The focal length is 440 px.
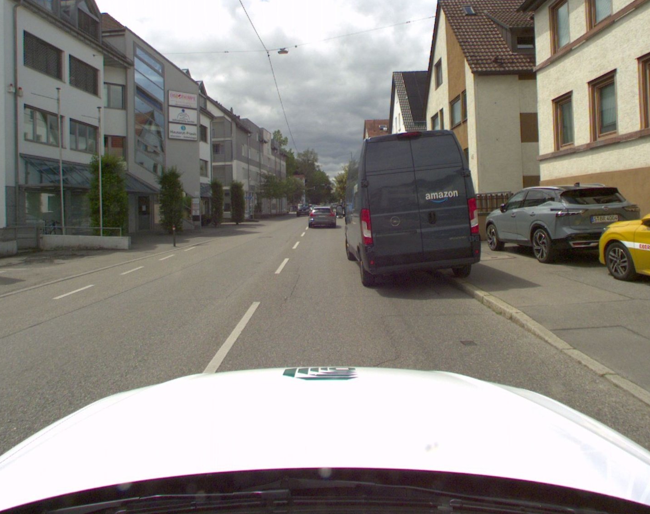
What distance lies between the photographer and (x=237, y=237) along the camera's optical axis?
23792mm

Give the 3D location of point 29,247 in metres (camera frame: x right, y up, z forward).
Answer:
(-11.61, 0.42, 17.12)

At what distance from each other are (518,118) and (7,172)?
2216 cm

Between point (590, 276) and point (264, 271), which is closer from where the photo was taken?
point (590, 276)

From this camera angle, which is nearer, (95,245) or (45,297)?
(45,297)

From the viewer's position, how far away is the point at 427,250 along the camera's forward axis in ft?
25.0

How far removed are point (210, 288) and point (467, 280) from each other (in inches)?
188

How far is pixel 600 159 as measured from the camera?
1126 centimetres

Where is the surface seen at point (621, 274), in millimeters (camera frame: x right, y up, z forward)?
(4728, -240, 7312)

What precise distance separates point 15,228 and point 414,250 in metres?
15.2

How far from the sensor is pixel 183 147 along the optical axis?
28.7 metres

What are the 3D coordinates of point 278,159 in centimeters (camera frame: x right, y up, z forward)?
(-818, 1671, 7520)

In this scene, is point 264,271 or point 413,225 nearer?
point 413,225

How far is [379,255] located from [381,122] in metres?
61.7

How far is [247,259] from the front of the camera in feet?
43.8

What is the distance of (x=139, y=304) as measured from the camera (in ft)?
24.3

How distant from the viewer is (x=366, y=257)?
7583 millimetres

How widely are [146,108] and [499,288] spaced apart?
101 ft

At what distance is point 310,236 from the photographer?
22.7 meters

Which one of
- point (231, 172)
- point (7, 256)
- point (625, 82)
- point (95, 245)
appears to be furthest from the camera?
point (231, 172)

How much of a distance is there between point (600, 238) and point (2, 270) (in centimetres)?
1429

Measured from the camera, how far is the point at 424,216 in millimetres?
7545

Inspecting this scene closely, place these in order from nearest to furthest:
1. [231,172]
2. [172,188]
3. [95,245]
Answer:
[95,245]
[172,188]
[231,172]
